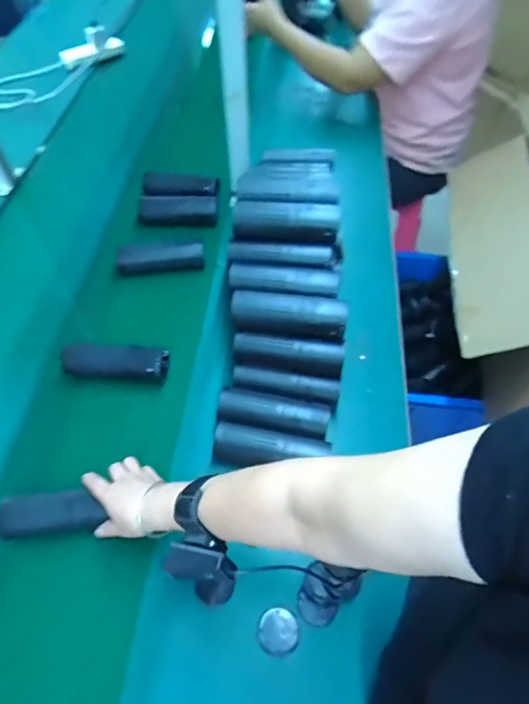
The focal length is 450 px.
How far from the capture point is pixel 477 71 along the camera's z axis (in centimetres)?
132.4

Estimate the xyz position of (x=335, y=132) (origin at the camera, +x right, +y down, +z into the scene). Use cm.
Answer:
(18.7, -58.0, 117.9)

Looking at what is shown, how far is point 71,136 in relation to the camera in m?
1.100

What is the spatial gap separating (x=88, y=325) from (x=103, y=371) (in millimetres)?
161

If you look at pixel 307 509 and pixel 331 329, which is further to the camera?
pixel 331 329

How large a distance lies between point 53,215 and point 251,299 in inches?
23.41

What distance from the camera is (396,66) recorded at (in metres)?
1.224

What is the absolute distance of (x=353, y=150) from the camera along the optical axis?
1.146 metres

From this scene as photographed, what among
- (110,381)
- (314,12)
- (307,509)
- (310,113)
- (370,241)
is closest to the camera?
(307,509)

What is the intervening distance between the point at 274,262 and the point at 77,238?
495 mm

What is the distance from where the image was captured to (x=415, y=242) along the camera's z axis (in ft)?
5.679

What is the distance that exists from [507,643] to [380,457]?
0.133 metres

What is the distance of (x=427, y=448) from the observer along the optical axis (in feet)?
0.999

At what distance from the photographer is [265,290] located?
66.4 cm

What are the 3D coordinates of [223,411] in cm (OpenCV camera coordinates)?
(-6.0, 8.7, 64.8)

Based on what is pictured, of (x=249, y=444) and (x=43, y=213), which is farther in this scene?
(x=43, y=213)

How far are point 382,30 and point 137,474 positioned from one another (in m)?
1.270

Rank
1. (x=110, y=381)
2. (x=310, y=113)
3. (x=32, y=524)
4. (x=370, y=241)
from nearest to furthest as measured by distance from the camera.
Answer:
(x=32, y=524) < (x=110, y=381) < (x=370, y=241) < (x=310, y=113)

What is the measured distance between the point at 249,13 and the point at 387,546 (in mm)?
1332

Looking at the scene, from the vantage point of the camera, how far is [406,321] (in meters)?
1.400

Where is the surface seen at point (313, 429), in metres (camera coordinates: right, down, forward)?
(0.070, 0.110, 0.635)

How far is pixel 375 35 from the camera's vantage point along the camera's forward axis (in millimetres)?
1195

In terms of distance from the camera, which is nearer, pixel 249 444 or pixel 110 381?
pixel 249 444
